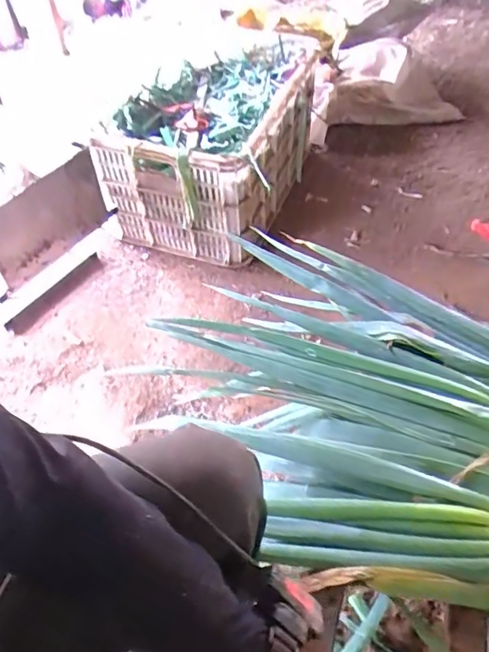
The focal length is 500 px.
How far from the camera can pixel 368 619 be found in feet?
2.433

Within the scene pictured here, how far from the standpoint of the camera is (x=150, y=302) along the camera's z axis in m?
1.238

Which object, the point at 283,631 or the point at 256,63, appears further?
the point at 256,63

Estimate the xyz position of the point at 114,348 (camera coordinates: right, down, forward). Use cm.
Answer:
(-29.9, 5.1, 114.3)

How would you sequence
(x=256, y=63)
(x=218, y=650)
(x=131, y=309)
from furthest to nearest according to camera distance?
(x=256, y=63) → (x=131, y=309) → (x=218, y=650)

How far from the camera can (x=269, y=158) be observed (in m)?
1.261

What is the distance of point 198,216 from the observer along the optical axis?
1186 mm

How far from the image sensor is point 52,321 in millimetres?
1183

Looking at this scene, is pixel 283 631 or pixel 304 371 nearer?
pixel 283 631

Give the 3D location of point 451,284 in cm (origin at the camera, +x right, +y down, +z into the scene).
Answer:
(55.1, -11.2, 132.7)

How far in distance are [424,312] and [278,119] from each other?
680mm

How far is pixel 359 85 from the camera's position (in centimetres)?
170.0

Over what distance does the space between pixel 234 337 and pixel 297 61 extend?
3.153ft

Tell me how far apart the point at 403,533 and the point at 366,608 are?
29.9cm

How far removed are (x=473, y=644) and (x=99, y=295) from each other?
102.2 cm

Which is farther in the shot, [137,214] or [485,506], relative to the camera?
[137,214]

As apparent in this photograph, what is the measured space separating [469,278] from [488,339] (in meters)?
0.594

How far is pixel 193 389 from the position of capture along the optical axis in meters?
1.050

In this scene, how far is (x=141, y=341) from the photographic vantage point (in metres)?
1.161

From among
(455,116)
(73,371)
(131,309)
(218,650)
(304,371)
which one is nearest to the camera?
(218,650)

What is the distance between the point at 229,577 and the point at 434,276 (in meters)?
1.146

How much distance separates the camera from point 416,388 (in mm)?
657

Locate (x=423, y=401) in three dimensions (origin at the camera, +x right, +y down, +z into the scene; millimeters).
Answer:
(234, 99, 653)
